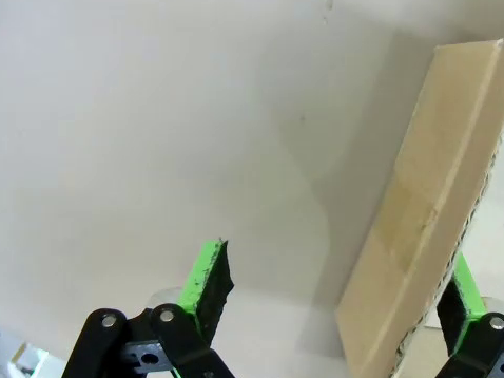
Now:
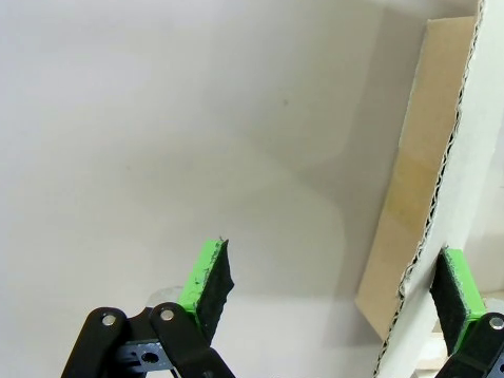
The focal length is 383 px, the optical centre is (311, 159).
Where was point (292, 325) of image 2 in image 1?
[271, 324]
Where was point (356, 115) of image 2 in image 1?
[355, 132]
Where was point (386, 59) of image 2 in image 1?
[391, 81]
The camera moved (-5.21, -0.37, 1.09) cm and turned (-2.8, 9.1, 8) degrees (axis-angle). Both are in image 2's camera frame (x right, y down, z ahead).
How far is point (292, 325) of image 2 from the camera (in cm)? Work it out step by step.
Match in image 1: (271, 324)
Lens distortion: too large to triangulate
Estimated depth ≈ 31.7 cm
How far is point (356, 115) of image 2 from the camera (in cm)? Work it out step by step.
Match in image 1: (355, 132)
Lens distortion: small
With the camera's turn undone = (355, 132) rotated by (2.8, -9.1, -8) degrees = (289, 112)
Parallax in x = 289 - 356 = -67 px
Pixels from centre = 289 - 311 = -22 px
Depth = (focal length × move right - pixels from centre × move ahead) / parallax = (383 × (-5.21) - (-22) × 1.09) / (-67) = (-1995.43 - (-23.98)) / (-67) = -1971.45 / (-67) = 29.4 cm
